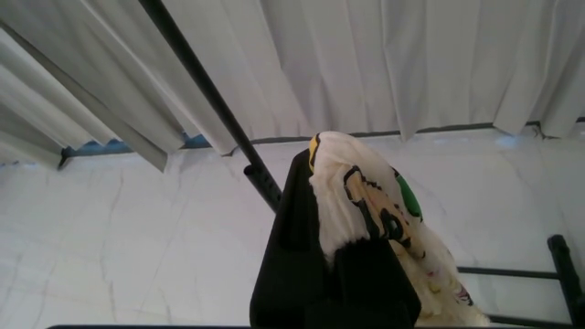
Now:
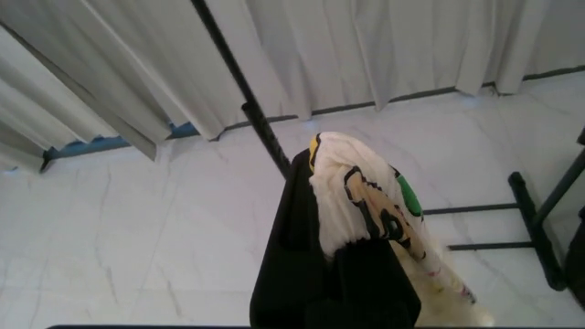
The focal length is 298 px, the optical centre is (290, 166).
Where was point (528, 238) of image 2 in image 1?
[568, 318]
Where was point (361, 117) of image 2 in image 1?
[384, 146]
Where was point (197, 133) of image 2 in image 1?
[211, 146]
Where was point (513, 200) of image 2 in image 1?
[552, 269]
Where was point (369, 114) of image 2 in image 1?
[394, 144]
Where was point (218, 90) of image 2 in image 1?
[234, 105]
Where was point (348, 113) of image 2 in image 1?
[370, 140]
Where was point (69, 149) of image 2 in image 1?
[87, 148]
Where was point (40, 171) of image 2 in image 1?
[58, 167]
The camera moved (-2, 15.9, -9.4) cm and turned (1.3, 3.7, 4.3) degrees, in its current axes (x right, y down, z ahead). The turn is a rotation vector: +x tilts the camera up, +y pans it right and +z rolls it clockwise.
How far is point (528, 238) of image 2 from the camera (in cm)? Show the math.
Match in image 1: (568, 318)
Lens distortion: small
Without the rotation = (568, 318) rotated by (-1.3, -3.7, -4.3) degrees = (547, 298)
Disparity in y = 298 - 238 = 60 px
Pixels from centre = 298 - 166 = 132 px
Depth = (focal length * move down - pixels from centre * move ahead) / disparity = (298 * 15.9 - 132 * (-9.4)) / 60 = (4738.2 - (-1240.8)) / 60 = 5979 / 60 = 99.7 cm
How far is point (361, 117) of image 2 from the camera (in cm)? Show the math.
Match in image 1: (384, 146)
Lens distortion: small
Without the rotation = (384, 146) rotated by (-1.3, -3.7, -4.3) degrees = (362, 147)
Disparity in y = 147 - 117 = 30 px
Pixels from centre = 147 - 166 = -19 px
Depth = (focal length * move down - pixels from centre * move ahead) / disparity = (298 * 15.9 - (-19) * (-9.4)) / 30 = (4738.2 - 178.6) / 30 = 4559.6 / 30 = 152.0 cm
